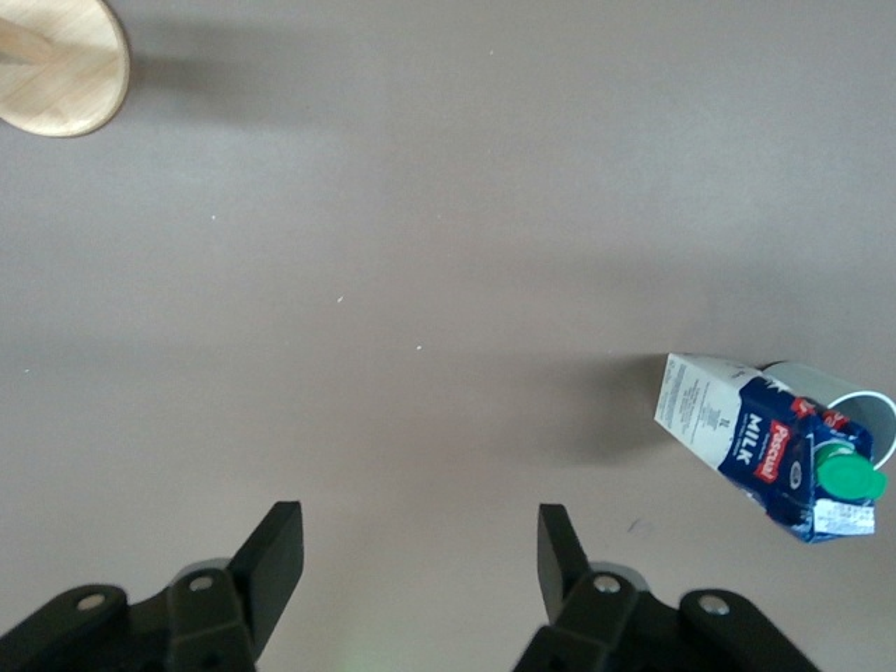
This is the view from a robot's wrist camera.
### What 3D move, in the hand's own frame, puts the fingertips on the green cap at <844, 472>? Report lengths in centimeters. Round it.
right: 26; down: 4; forward: 18

